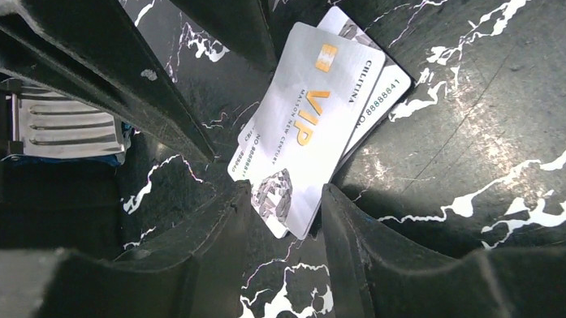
* **fingertip approach offset of the card at pixel <295, 140>:** 0.024 meters.
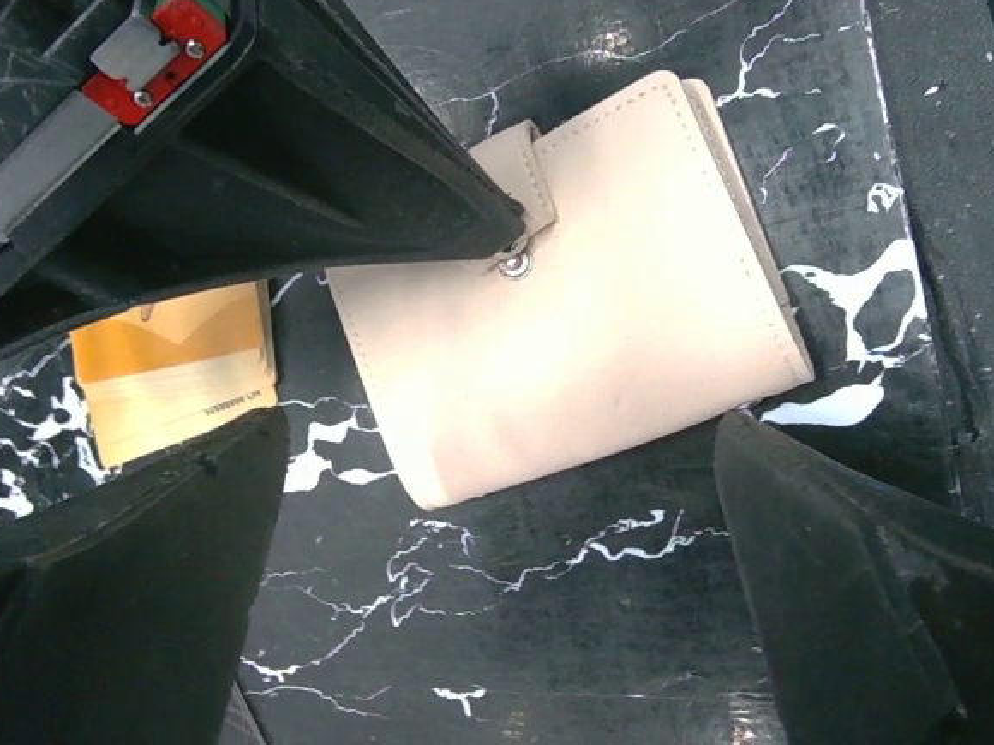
* **fingertip approach offset of the wallet at pixel <550, 351>:** 0.029 meters.
